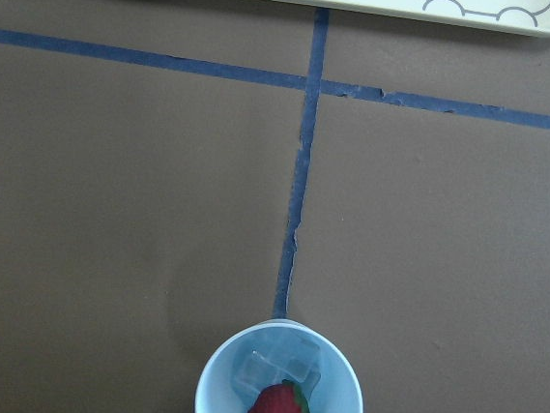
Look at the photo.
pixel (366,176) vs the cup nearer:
cup
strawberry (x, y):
(277,412)
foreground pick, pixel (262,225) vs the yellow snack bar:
No yellow snack bar in this image
